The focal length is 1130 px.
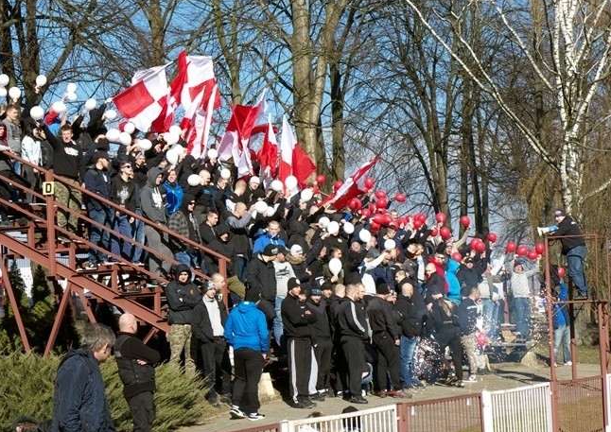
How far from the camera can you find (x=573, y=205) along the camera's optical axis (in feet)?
71.9

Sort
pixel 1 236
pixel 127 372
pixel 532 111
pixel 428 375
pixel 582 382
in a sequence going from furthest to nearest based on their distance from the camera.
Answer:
pixel 532 111 → pixel 428 375 → pixel 1 236 → pixel 582 382 → pixel 127 372

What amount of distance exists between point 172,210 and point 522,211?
19.7 metres

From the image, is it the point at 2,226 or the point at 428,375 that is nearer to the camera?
the point at 2,226

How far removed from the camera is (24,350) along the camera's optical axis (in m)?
17.0

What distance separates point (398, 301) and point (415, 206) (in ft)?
80.8

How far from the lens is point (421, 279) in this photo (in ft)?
64.6

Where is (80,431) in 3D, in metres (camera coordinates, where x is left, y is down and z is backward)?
(1.71, 1.65, -8.61)

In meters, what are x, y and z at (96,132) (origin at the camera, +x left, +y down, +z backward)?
(3.27, -1.31, -17.64)

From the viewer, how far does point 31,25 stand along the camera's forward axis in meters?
21.5

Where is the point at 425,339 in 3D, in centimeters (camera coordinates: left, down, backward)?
(-194, 201, -1833)

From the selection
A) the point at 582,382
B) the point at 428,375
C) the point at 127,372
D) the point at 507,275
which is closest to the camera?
the point at 127,372

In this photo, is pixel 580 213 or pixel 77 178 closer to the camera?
pixel 77 178

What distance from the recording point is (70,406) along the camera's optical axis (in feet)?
28.0

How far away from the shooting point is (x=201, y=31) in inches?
1007

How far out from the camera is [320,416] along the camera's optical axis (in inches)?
342

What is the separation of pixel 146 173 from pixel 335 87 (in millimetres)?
18798

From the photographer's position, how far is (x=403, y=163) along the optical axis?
39.3 meters

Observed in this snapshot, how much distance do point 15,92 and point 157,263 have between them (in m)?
3.34

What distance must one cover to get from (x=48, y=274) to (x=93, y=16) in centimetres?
618

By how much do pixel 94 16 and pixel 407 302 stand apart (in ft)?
28.2

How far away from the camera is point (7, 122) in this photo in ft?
51.3

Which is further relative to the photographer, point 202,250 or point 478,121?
point 478,121
